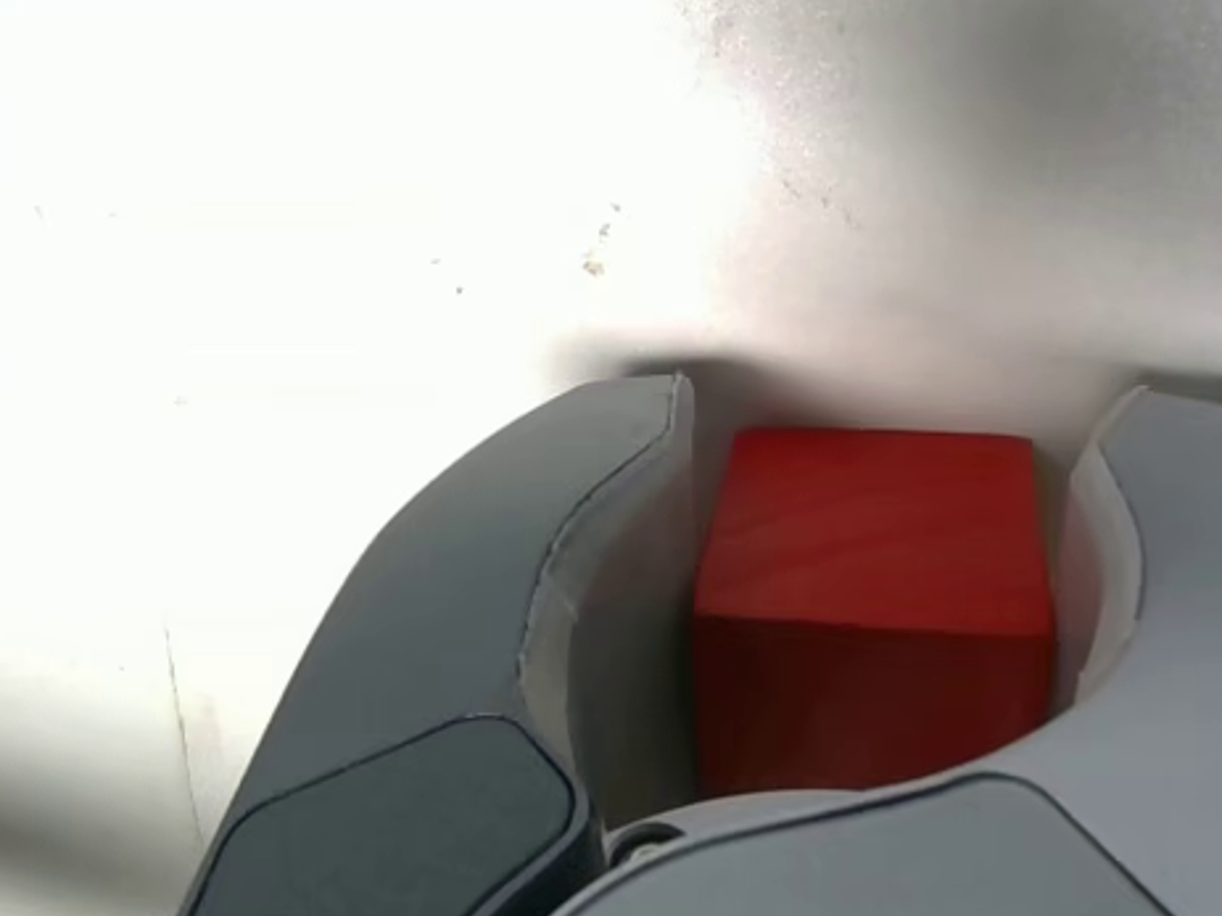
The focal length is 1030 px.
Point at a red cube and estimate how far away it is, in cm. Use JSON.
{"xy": [872, 592], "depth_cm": 11.3}
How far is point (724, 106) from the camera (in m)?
0.121
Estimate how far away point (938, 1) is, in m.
0.110
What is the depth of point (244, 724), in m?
0.208
